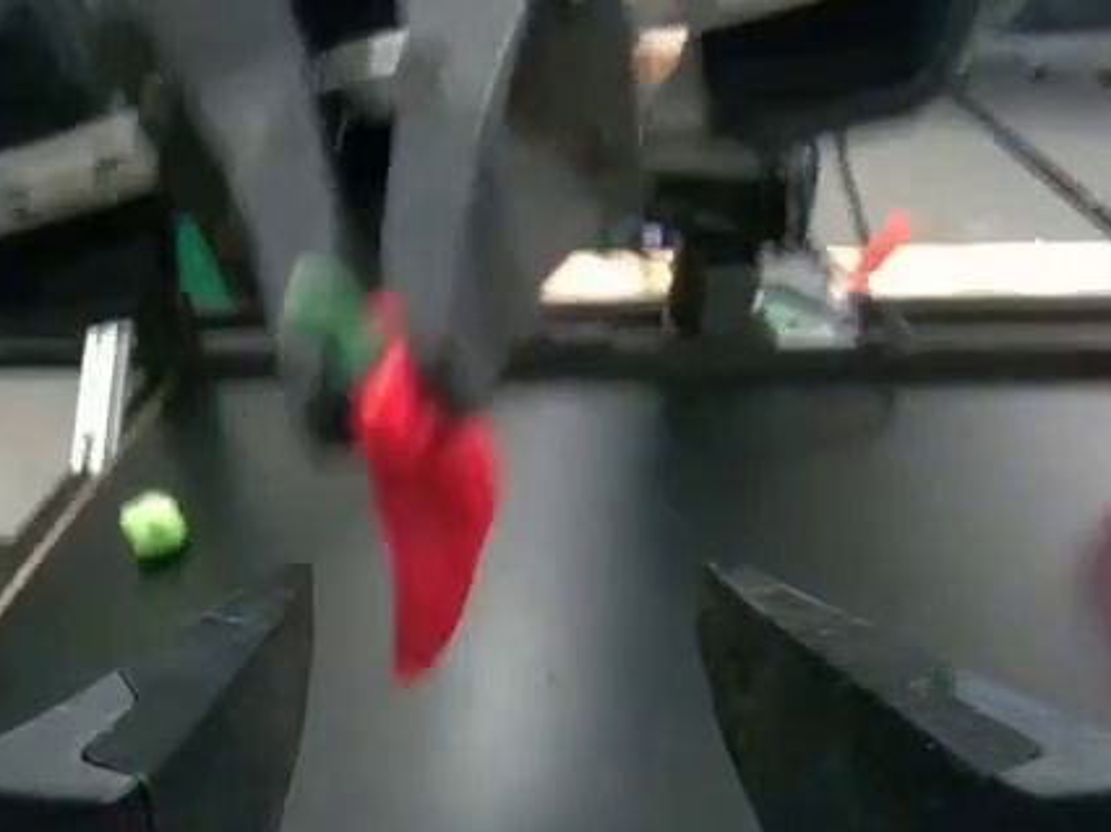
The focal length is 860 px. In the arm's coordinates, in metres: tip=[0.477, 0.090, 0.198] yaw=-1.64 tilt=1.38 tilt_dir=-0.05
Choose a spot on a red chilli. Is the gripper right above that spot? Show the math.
Red chilli: at (423, 509)
Where the gripper would land: (528, 608)
Gap right in the image ≈ -0.012 m
Gap up in the image ≈ -0.005 m (measured parallel to the ground, though from here the point appears above the landing spot)
Image right, in the arm's axes = (cos(yaw), sin(yaw)) = (cos(-1.64), sin(-1.64)) = (-0.069, -0.998)
Image up, in the arm's axes = (-sin(yaw), cos(yaw)) = (0.998, -0.069)
Move = gap right × image right + gap up × image up = -0.012 × (-0.069, -0.998) + (-0.005) × (0.998, -0.069) = (-0.004, 0.012) m
Target = tip + move = (0.477, 0.090) + (-0.004, 0.012) = (0.473, 0.102) m
Length of the move = √((-0.004)² + 0.012²) = 0.013 m
Lined up (within 0.02 m)? 0.013 < 0.02, so yes
